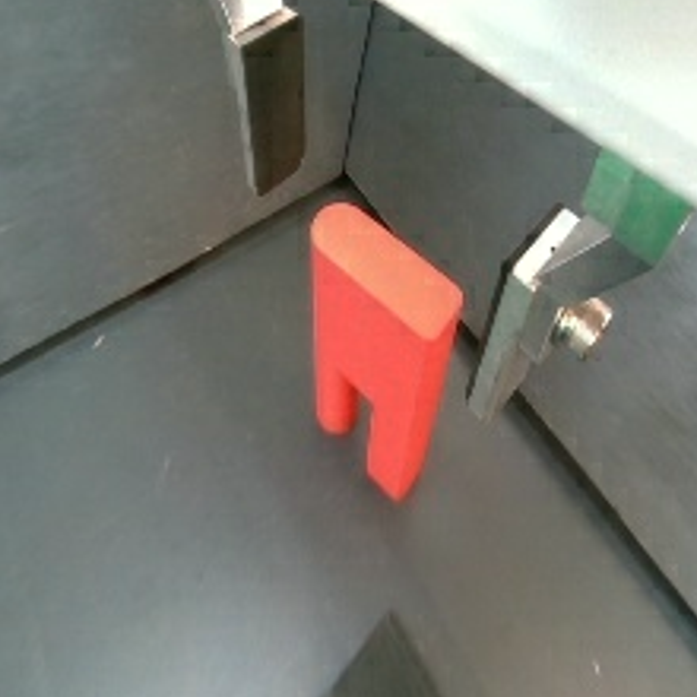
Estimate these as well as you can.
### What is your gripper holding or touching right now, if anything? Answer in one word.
Nothing

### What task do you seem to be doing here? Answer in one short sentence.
I seem to be reaching to pick up a block from the corner of a bin.

### Camera distance of the spot at pixel 537,289?
Somewhere near 11.2 cm.

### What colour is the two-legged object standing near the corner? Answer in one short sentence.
It is red, with a slightly orange top.

### Camera-to-spot at pixel 388,603 range?
About 22.9 cm.

### Need depth of the red block seen at 384,350 from the camera.
19.2 cm or so.

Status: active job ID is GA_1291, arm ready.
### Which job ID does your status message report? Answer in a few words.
Job ID GA_1291

### So how far away from us is the spot at pixel 375,118 in this picture?
The camera is 34.3 cm from the spot at pixel 375,118.

